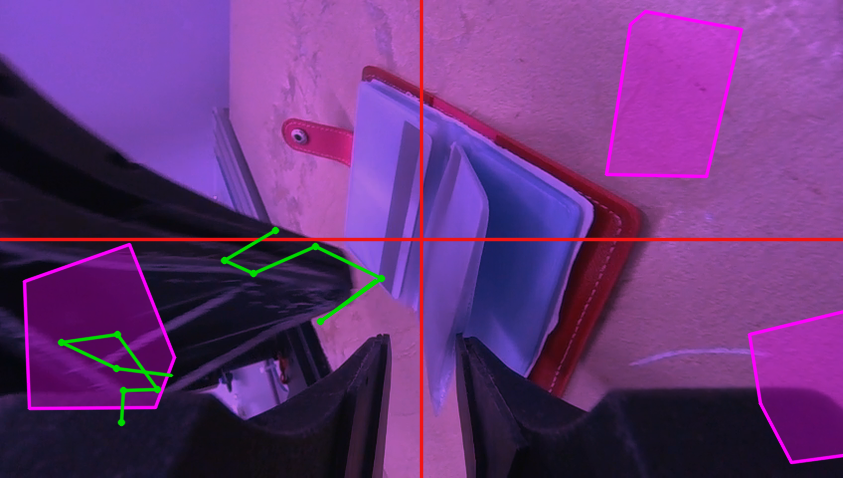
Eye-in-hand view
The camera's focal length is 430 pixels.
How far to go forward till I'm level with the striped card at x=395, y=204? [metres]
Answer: 0.069
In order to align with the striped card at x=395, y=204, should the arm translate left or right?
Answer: left
